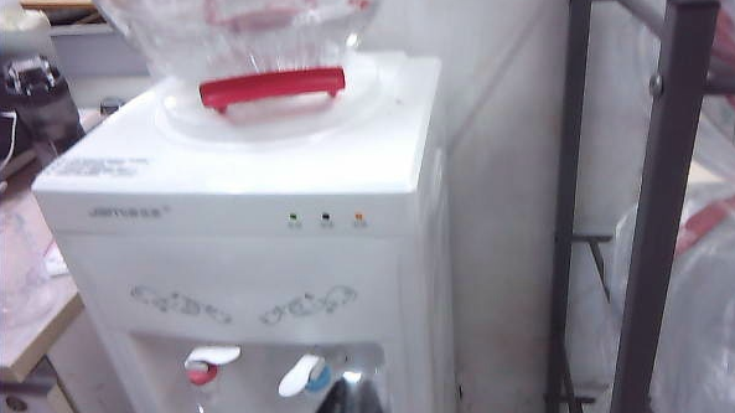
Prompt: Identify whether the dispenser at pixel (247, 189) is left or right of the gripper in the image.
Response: Left, I think.

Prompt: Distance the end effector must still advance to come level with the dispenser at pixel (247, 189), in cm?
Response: The dispenser at pixel (247, 189) is 27.4 centimetres ahead.

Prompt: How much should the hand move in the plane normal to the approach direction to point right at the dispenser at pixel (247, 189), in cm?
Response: Move 10.7 centimetres to the left and 13.9 centimetres down.

